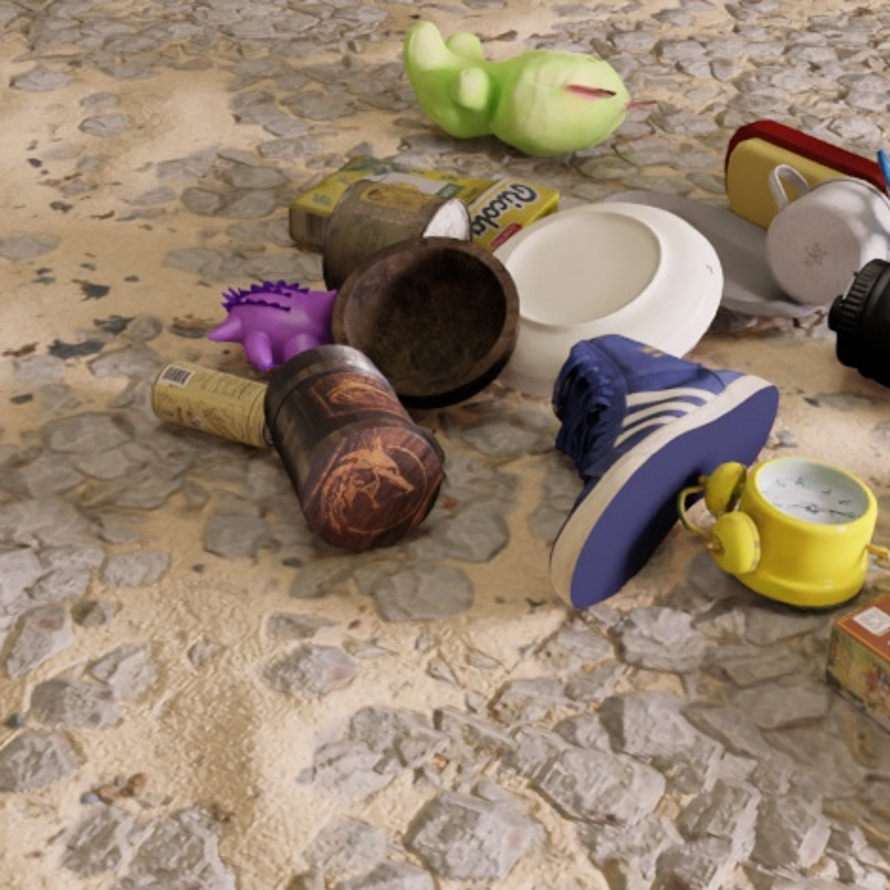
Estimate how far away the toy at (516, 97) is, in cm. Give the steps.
Edges: (402, 55), (631, 104)
Physical size ≈ 20.2 cm
Size in pixels = √((631 - 402)² + (104 - 55)²) = 234 px
Focal length ≈ 1730 px
Depth = focal length · physical size / size in pixels = 1730 · 20.2 / 234 = 149.3 cm
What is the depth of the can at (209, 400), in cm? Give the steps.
Edges: (151, 389), (265, 419)
Physical size ≈ 7.3 cm
Size in pixels = √((265 - 151)² + (419 - 389)²) = 118 px
Depth = focal length · physical size / size in pixels = 1730 · 7.3 / 118 = 107.0 cm
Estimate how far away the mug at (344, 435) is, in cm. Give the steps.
Edges: (311, 348), (398, 541)
Physical size ≈ 12.4 cm
Size in pixels = √((398 - 311)² + (541 - 348)²) = 212 px
Depth = focal length · physical size / size in pixels = 1730 · 12.4 / 212 = 101.2 cm
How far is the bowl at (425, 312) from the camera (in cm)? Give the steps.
Edges: (330, 323), (519, 323)
Physical size ≈ 12.3 cm
Size in pixels = 519 - 330 = 189 px
Depth = focal length · physical size / size in pixels = 1730 · 12.3 / 189 = 112.6 cm
